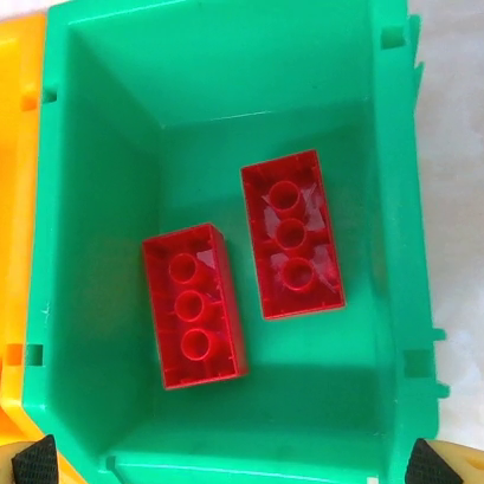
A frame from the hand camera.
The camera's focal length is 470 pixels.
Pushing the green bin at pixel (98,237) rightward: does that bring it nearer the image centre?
Yes
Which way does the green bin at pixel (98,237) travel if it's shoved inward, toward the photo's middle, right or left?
Right
